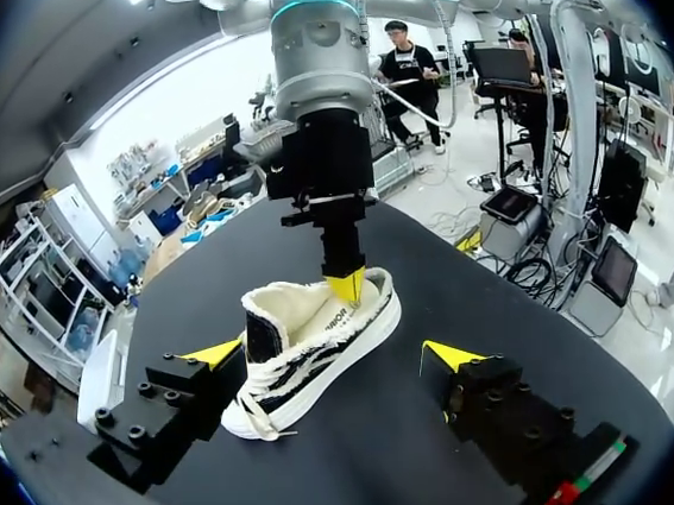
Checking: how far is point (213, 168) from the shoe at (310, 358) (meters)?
4.15

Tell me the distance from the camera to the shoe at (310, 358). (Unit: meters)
0.21

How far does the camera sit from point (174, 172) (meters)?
3.38

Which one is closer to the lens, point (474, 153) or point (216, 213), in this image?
point (216, 213)

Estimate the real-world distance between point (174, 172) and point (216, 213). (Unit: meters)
3.18

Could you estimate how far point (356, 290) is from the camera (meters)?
0.26

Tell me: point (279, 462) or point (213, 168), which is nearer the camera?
point (279, 462)

